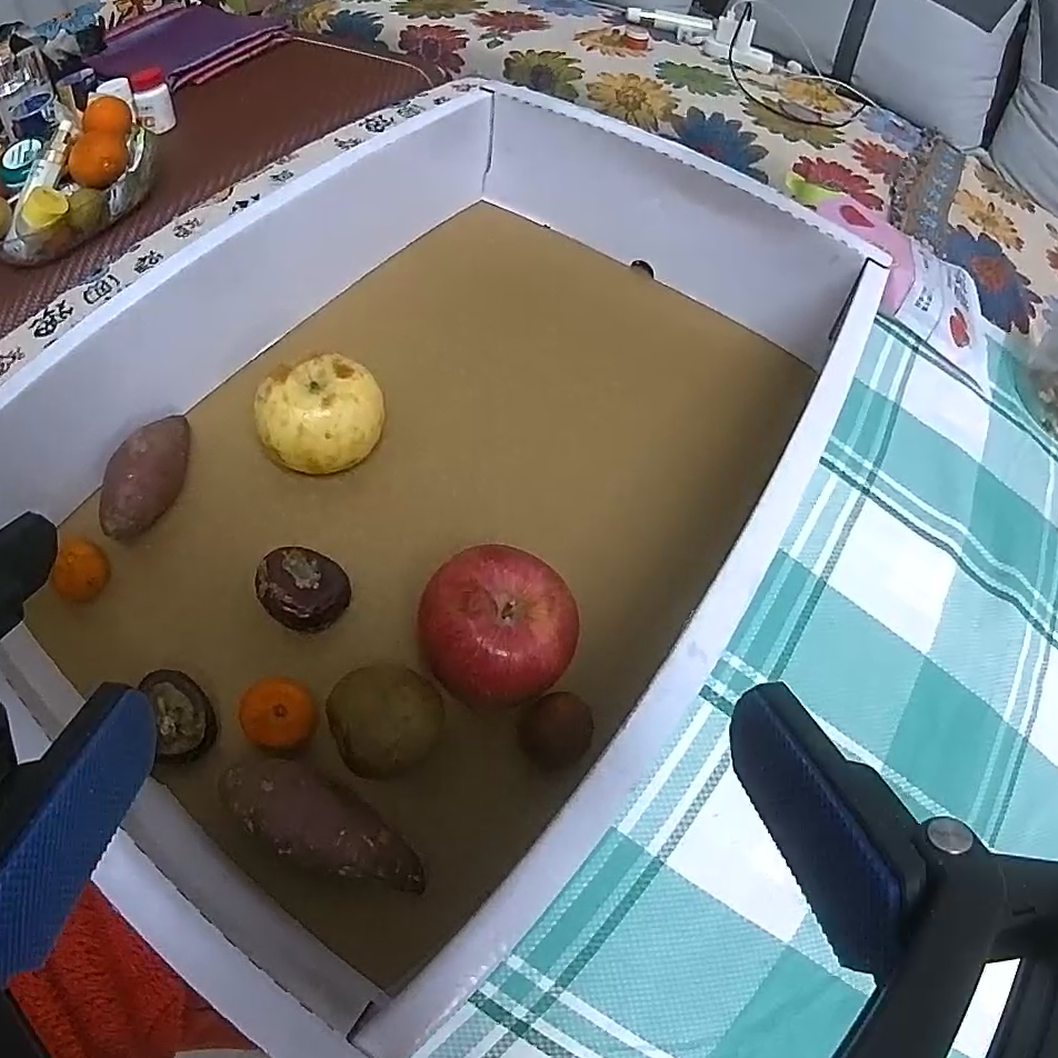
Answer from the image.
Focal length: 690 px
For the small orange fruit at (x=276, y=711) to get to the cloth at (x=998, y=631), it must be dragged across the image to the right.
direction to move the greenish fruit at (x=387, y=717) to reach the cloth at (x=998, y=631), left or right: right
